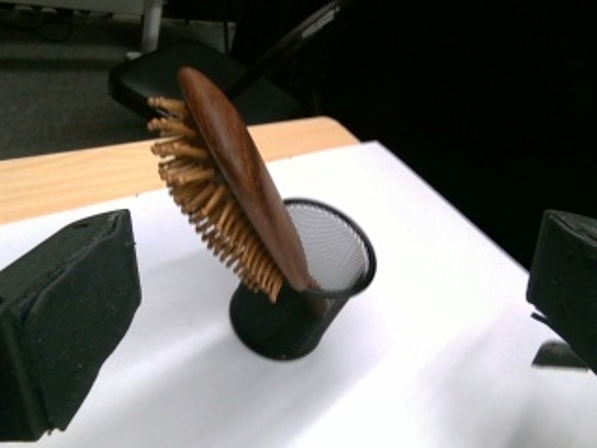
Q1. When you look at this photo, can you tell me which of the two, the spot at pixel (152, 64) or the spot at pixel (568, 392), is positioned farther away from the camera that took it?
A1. Measured from the camera, the farther of the spot at pixel (152, 64) and the spot at pixel (568, 392) is the spot at pixel (152, 64).

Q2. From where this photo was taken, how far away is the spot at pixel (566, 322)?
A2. The spot at pixel (566, 322) has a depth from the camera of 8.1 cm.

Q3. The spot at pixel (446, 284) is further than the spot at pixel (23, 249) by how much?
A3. Taking the spot at pixel (23, 249) as the reference, the spot at pixel (446, 284) is farther away by 15.2 cm.

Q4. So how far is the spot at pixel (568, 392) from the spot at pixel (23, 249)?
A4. As the crow flies, the spot at pixel (568, 392) to the spot at pixel (23, 249) is 52.1 cm.

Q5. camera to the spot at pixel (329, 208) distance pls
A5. Along the camera's viewing axis, the spot at pixel (329, 208) is 31.9 cm out.

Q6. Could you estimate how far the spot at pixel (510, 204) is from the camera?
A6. The spot at pixel (510, 204) appears at a camera distance of 105.4 cm.

